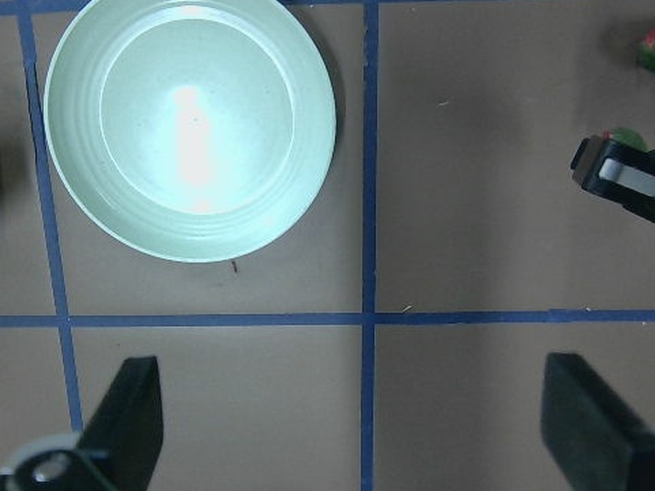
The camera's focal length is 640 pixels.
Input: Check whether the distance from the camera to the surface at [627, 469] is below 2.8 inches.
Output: No
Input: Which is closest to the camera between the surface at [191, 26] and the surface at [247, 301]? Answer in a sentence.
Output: Of the surface at [191, 26] and the surface at [247, 301], the shallower in depth is the surface at [191, 26].
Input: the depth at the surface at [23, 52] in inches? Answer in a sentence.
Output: From where the picture was taken, the surface at [23, 52] is about 16.9 inches away.
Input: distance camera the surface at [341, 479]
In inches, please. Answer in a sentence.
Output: From the viewpoint of this photo, the surface at [341, 479] is 21.4 inches away.
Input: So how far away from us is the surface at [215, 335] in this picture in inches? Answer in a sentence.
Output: As far as I can tell, the surface at [215, 335] is 19.7 inches from the camera.
